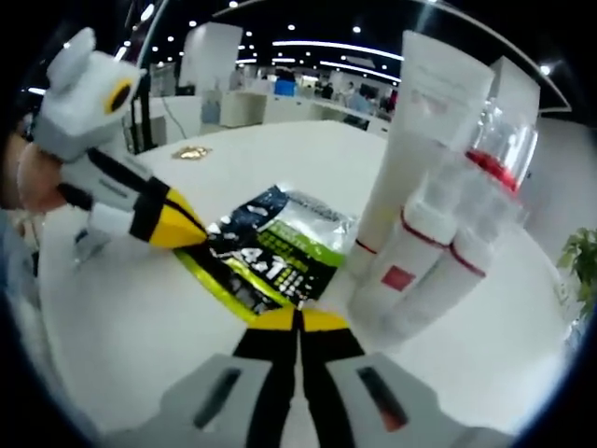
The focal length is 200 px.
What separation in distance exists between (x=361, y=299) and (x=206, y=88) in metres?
4.346

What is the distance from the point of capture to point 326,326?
88 millimetres

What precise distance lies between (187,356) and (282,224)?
144 millimetres

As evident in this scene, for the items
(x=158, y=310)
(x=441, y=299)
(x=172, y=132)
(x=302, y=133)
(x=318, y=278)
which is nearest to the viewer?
(x=441, y=299)

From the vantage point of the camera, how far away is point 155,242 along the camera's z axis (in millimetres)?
113

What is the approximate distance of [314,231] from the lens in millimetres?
193

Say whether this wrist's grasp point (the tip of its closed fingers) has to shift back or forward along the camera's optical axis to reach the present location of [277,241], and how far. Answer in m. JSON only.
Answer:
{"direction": "forward", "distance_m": 0.046}

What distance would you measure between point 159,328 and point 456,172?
0.191 metres

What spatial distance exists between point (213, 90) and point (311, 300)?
432.0 cm

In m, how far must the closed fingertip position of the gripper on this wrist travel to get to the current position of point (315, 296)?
0.010

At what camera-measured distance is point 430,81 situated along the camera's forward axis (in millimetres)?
64

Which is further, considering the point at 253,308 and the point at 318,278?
the point at 318,278

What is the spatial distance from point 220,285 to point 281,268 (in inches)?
1.94

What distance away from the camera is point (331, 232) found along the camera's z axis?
0.643 ft

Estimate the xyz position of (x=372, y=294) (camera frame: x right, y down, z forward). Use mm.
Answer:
(45, 44, 109)

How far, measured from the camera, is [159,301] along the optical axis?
106 mm

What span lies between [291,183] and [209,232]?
5.63 inches

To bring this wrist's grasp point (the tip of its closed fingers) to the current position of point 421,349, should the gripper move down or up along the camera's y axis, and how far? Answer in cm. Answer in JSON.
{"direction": "down", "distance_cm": 4.6}

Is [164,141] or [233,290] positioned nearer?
[233,290]

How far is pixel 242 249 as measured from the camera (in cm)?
15.9

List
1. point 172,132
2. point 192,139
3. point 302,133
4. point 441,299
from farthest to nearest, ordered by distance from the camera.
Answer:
point 172,132 → point 302,133 → point 192,139 → point 441,299

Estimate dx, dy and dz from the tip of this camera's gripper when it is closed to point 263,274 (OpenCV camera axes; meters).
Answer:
(-0.039, -0.015, 0.016)

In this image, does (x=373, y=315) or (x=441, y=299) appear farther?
(x=373, y=315)

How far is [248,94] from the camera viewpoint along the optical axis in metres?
2.909

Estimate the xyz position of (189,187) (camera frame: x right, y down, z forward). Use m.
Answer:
(-0.144, -0.046, 0.224)

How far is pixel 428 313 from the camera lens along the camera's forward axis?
0.089 m

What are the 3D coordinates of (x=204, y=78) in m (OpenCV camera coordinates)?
(-1.894, -2.858, 2.756)
